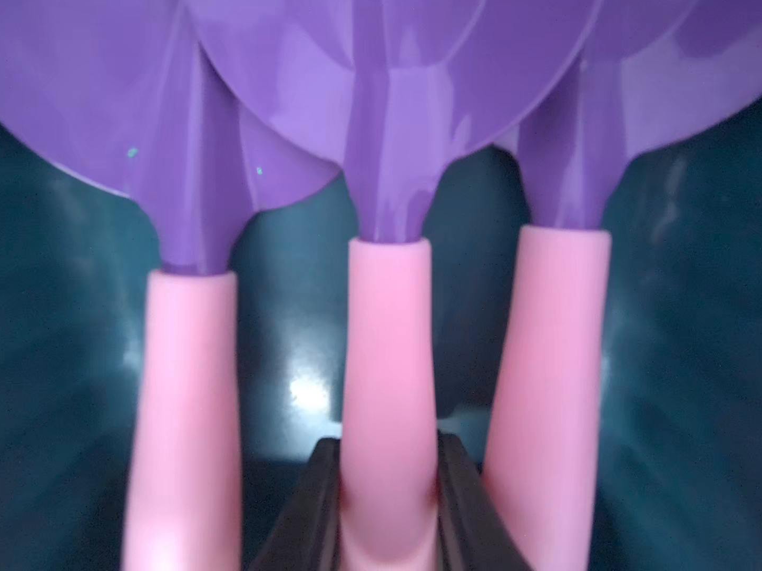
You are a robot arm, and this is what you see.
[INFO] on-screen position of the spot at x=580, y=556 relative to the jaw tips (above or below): below
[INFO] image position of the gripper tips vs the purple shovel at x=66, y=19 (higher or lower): lower
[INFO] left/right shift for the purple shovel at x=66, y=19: left: 5.3 cm
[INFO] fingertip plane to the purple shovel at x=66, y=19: 0.8 cm
